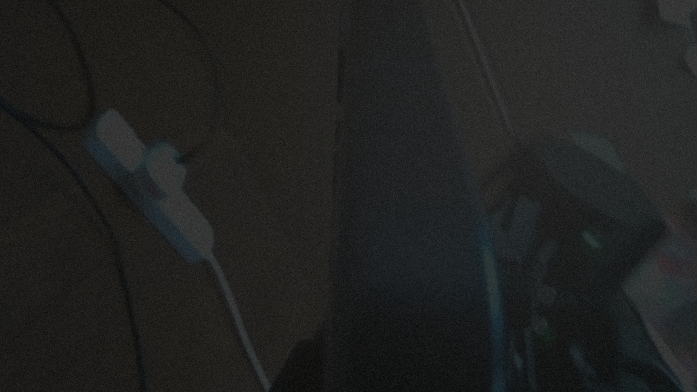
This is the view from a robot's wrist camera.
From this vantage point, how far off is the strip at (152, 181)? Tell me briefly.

It's roughly 0.583 metres from the lens.

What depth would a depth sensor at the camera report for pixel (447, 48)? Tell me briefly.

Its depth is about 0.886 metres.

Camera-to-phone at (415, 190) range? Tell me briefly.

That's 0.061 metres.

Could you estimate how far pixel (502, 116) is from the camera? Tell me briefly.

About 0.908 metres from the camera.

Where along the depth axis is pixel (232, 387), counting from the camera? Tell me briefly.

Somewhere near 0.073 metres.

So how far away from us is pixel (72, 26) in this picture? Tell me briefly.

Depth: 0.627 metres.

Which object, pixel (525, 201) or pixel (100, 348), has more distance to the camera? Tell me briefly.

Probably pixel (100, 348).

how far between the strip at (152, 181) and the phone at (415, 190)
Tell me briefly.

Close to 0.565 metres.

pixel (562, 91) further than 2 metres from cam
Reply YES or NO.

NO.

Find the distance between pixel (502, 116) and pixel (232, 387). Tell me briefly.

About 0.890 metres.

